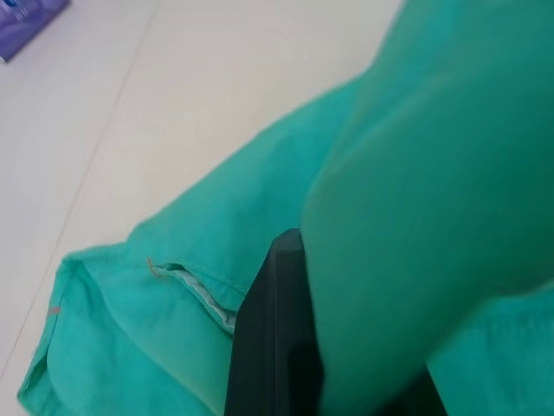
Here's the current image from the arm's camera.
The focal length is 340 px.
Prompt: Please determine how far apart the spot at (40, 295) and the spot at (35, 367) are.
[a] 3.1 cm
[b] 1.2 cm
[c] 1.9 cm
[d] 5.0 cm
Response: d

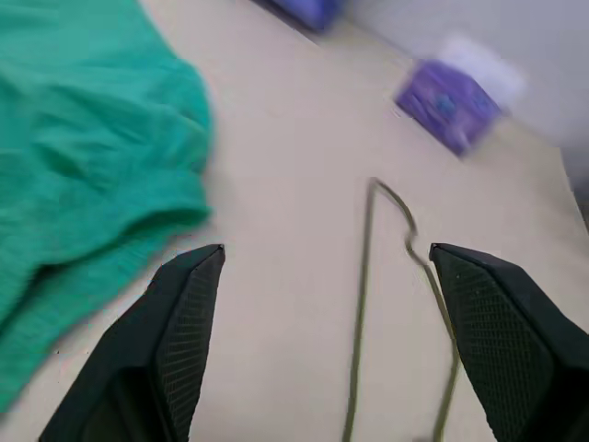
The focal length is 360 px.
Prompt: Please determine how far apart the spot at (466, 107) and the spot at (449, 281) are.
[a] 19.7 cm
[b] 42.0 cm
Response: b

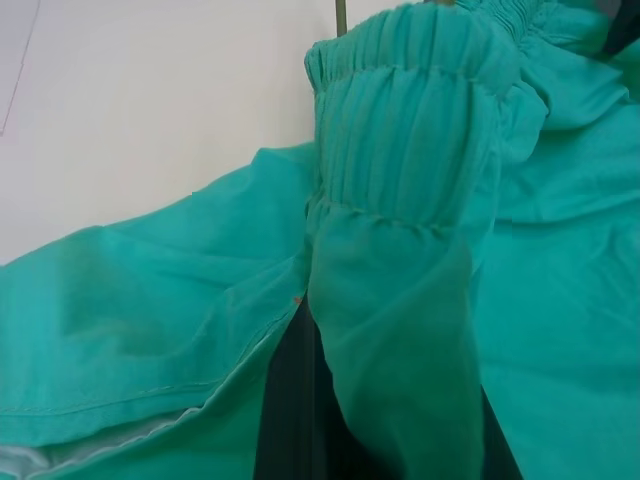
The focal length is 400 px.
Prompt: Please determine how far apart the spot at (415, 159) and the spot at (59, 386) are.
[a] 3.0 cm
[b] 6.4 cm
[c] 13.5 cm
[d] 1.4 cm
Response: c

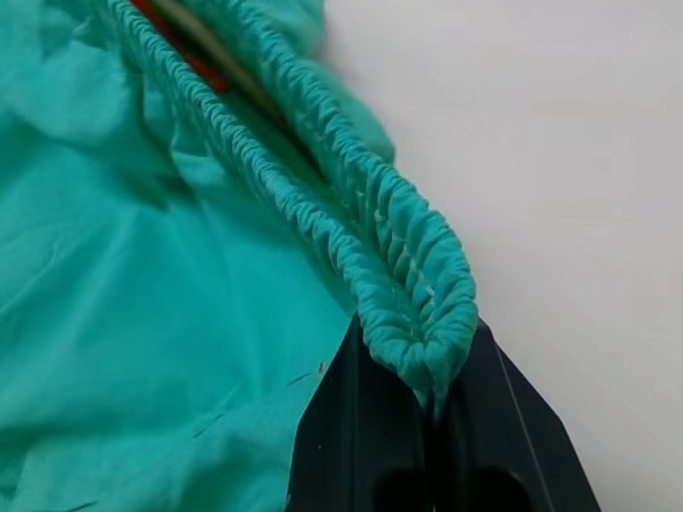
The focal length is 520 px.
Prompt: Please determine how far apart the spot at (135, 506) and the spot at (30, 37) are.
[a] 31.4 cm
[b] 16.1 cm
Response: b

